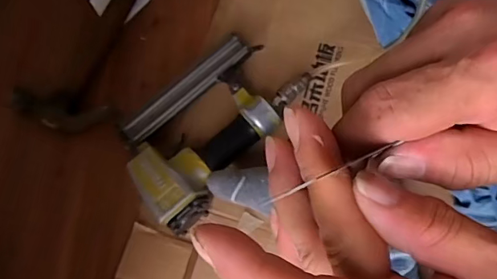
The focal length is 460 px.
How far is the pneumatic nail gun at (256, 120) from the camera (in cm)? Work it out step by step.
Endpoints: (262, 45), (141, 197)
Physical size ≈ 25.5 cm
Size in the image = sqrt((262 - 141)^2 + (197 - 45)^2) = 194 px
Distance from the camera = focal length * physical size / size in the image = 460 * 25.5 / 194 = 60.5 cm
